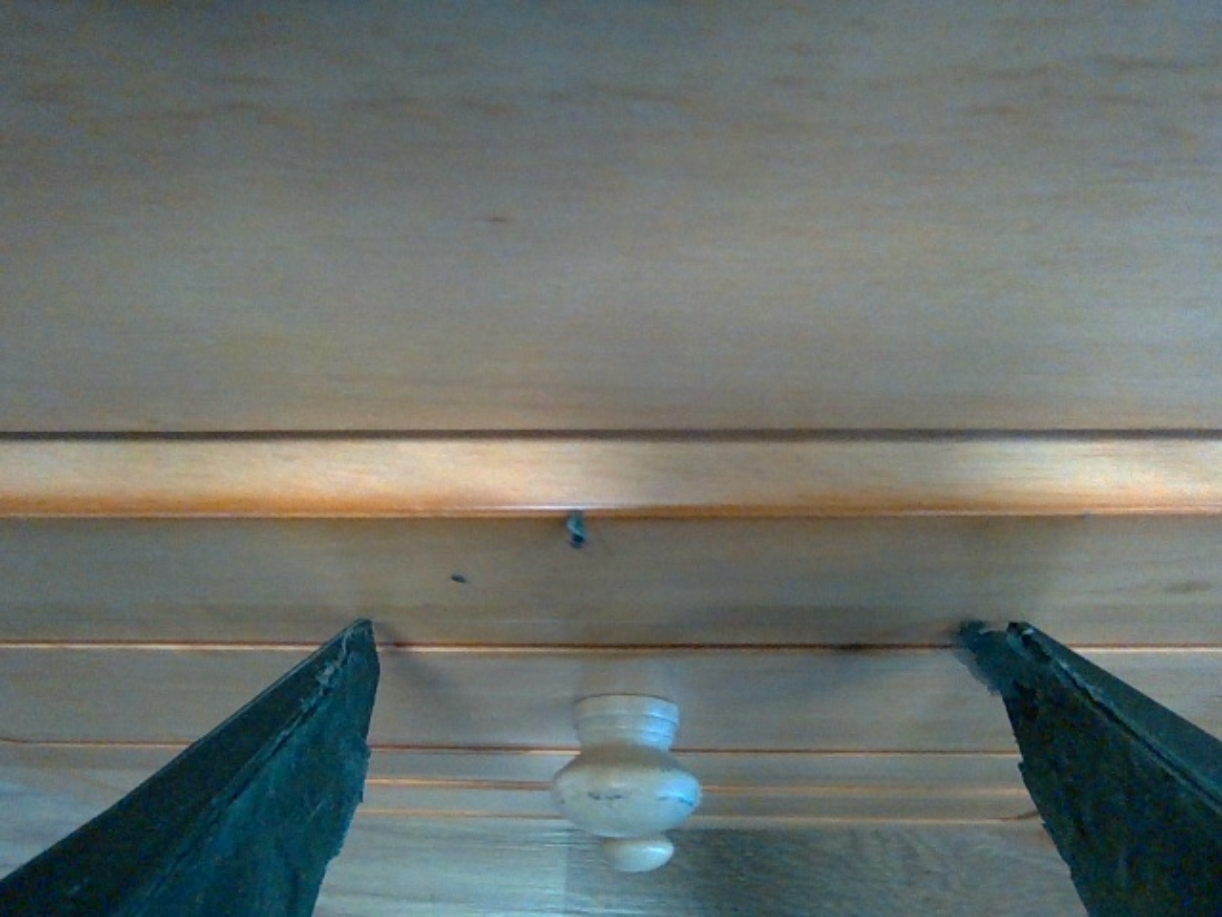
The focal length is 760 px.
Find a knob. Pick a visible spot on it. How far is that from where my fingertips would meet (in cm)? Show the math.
Where the fingertips would meet: pixel (671, 638), depth ≈ 10.0 cm
Knob: pixel (627, 782), depth ≈ 11.1 cm
Forward = object depth - fingertip depth = 11.1 - 10.0 = 1.1 cm
Right of the fingertips ≈ -0.6 cm
Down from the fingertips ≈ 2.4 cm
Distance = √(forward² + right² + down²) = √(1.1² + (-0.6)² + 2.4²) = 2.7 cm
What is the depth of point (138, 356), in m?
0.066
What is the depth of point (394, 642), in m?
0.104
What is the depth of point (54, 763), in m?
0.171
